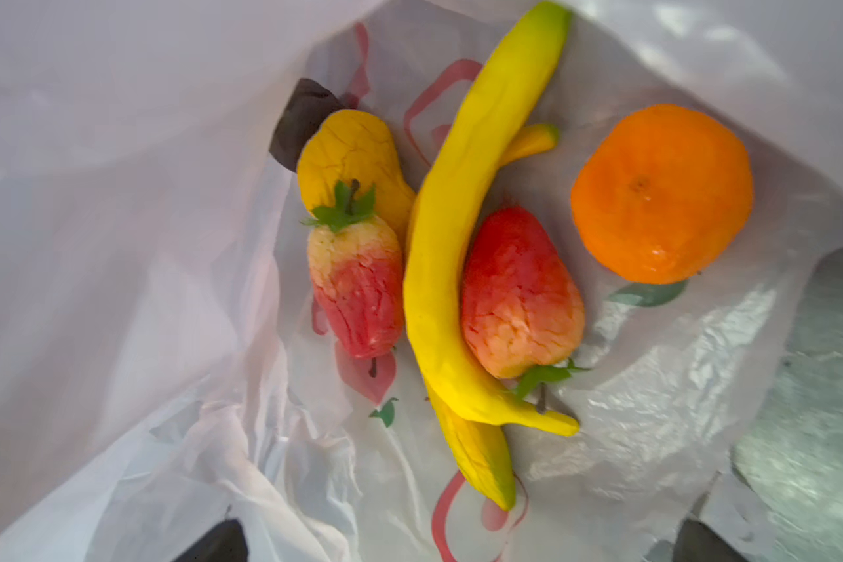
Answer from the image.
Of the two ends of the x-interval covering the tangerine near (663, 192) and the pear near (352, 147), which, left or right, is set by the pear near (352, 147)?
left
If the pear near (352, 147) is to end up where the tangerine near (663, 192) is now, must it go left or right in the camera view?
right
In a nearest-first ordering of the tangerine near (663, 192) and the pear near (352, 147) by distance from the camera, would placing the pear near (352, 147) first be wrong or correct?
wrong
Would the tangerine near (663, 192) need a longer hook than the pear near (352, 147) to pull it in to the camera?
no
